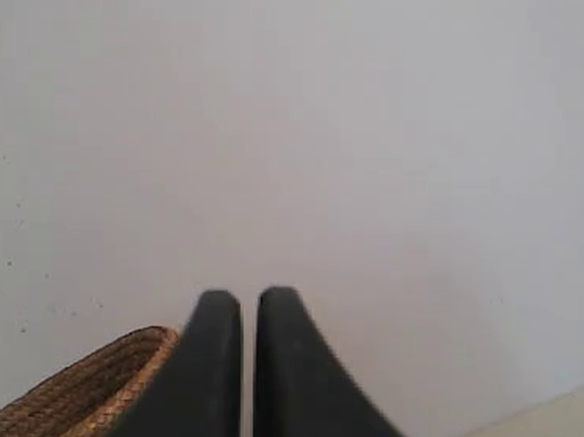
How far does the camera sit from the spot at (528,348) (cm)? 62.4cm or so.
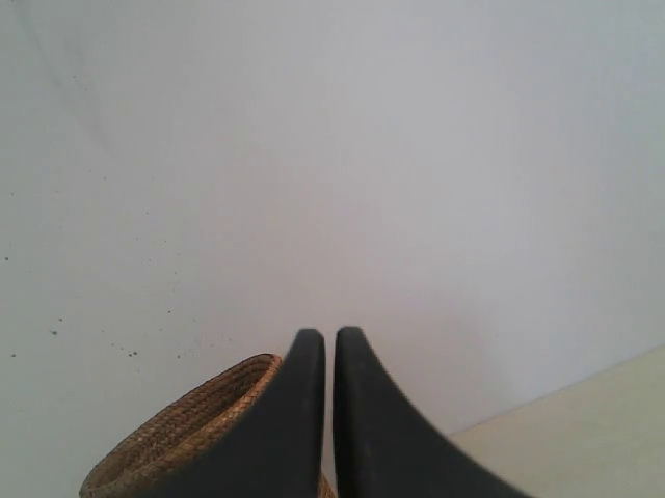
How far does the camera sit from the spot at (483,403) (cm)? 64.5cm or so.
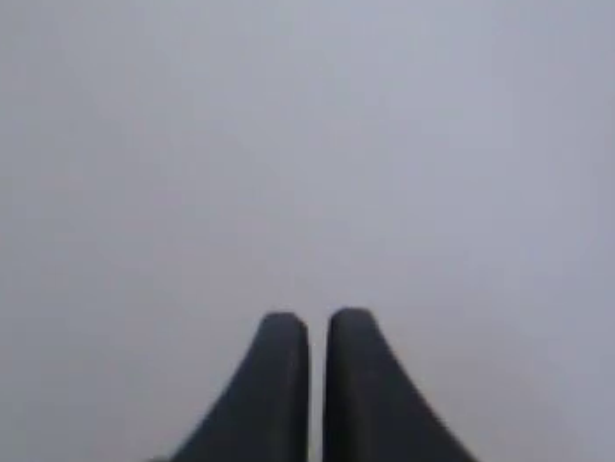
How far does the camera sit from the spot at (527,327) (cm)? 50.4cm or so.
